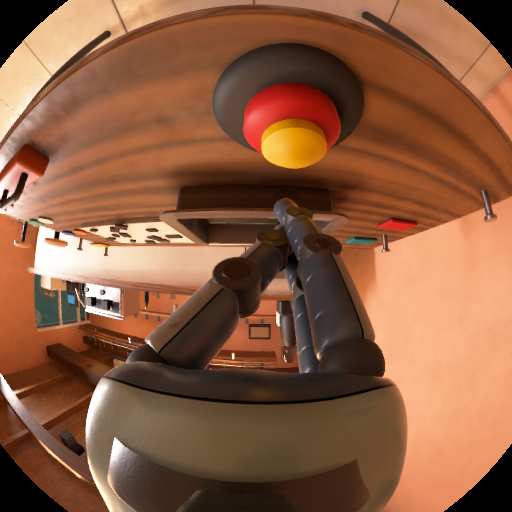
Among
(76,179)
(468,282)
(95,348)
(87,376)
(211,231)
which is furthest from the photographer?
(95,348)

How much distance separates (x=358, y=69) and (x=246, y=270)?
146 millimetres

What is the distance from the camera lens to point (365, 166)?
0.182 m

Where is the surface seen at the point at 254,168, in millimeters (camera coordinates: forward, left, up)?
(211, 2, 104)

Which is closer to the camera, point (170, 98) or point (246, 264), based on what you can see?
point (246, 264)

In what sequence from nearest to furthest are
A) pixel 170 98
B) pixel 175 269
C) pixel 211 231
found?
1. pixel 170 98
2. pixel 211 231
3. pixel 175 269

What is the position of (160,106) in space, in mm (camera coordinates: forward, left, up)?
(106, 76, 119)

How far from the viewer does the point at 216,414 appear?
2.3cm

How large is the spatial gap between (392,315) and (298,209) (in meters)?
1.972

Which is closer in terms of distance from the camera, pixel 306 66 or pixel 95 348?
pixel 306 66

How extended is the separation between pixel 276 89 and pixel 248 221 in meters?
0.326

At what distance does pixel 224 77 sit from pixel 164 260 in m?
2.105

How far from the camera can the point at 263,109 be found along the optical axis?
91 mm

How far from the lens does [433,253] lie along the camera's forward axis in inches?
39.22

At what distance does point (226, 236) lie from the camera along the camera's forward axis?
419 millimetres

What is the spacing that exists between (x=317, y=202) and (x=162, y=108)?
0.213m

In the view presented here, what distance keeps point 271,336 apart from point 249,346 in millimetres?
621

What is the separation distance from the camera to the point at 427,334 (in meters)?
0.960

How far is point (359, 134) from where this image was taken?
0.439ft

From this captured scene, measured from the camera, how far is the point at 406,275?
51.92 inches

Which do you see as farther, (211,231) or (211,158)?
(211,231)

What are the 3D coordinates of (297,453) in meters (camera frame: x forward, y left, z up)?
(0.017, -0.006, -0.029)

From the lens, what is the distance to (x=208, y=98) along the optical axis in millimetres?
106
